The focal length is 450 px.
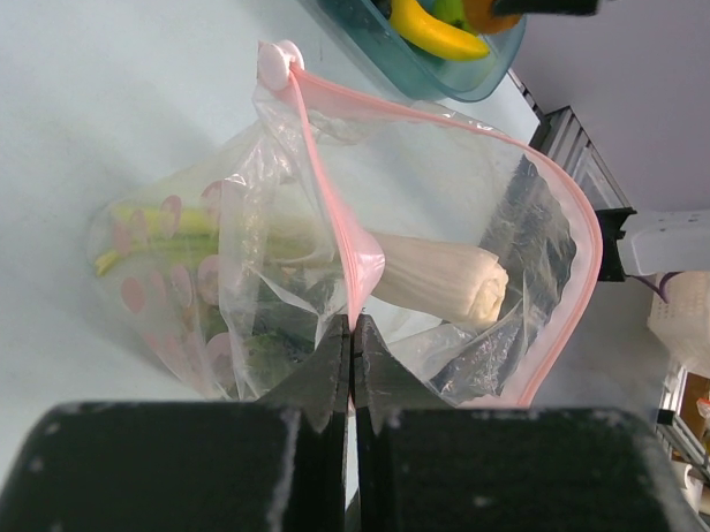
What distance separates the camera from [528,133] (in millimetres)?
684

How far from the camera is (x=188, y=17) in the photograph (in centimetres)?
40.0

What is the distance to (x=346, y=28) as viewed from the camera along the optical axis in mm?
495

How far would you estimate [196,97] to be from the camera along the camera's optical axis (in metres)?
0.396

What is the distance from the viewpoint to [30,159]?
0.322 metres

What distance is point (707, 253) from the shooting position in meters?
0.443

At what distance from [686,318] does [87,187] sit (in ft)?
2.868

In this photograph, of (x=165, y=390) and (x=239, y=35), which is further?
(x=239, y=35)

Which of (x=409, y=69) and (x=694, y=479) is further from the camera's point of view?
(x=694, y=479)

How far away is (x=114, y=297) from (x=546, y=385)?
0.566m

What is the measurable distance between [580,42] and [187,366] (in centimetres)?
69.5

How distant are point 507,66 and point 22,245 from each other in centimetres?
51.8

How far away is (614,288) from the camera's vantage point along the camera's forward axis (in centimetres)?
77.8

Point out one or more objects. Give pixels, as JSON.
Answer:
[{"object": "zip-top bag", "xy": [481, 199]}, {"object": "white-ended stalk", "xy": [446, 279]}, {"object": "zipper", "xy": [332, 199]}]

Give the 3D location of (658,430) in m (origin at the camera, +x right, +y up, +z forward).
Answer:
(0.559, -0.302, 0.813)

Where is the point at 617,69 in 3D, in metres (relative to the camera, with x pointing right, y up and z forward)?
(0.393, 0.294, 0.669)

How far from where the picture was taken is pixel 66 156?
0.335m

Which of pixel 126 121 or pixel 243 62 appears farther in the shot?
pixel 243 62
